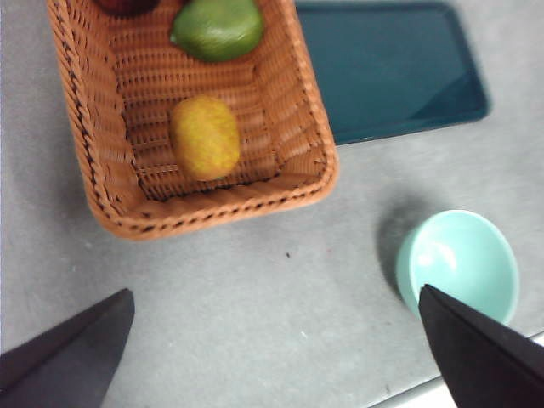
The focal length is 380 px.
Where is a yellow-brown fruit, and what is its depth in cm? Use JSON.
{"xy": [205, 138], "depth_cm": 30.5}
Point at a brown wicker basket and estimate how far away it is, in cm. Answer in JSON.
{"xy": [103, 170], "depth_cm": 27.5}
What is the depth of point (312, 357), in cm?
35.4
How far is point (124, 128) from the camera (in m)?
0.33
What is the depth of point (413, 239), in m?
0.36
